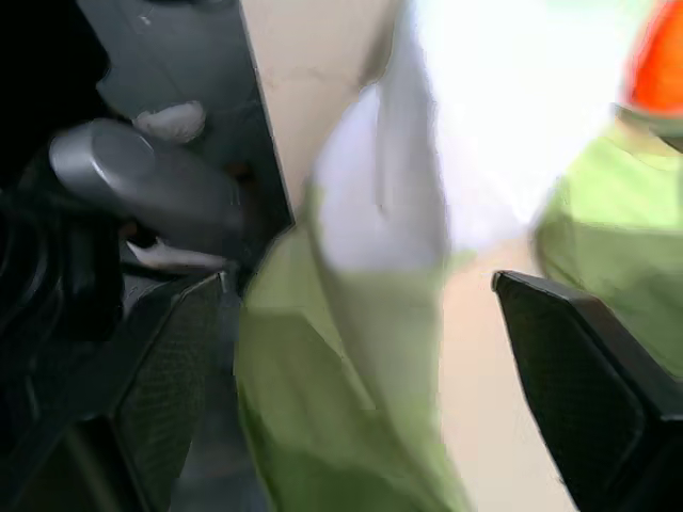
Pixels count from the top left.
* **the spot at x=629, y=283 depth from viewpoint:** 18.0 centimetres.
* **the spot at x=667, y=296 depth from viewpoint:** 17.3 centimetres.
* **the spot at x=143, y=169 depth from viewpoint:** 40.9 centimetres.
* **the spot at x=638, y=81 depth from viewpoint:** 20.4 centimetres.
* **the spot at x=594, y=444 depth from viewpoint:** 6.7 centimetres.
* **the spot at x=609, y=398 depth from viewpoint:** 6.4 centimetres.
